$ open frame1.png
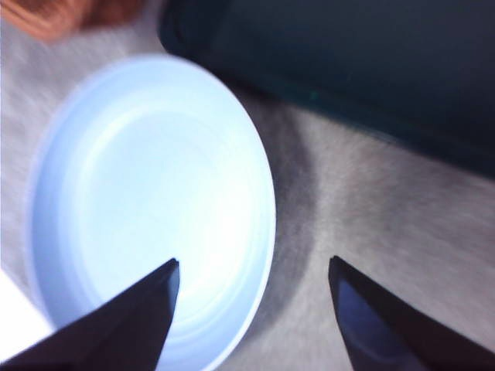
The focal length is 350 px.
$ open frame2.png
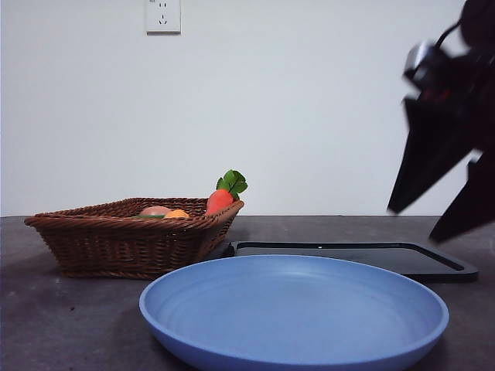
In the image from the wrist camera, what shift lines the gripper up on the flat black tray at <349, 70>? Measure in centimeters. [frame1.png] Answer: Right 4.8 centimeters, up 6.2 centimeters
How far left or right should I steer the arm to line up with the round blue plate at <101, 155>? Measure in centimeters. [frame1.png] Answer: Left 11.4 centimeters
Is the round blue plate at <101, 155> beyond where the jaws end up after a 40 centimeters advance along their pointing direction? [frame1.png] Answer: No
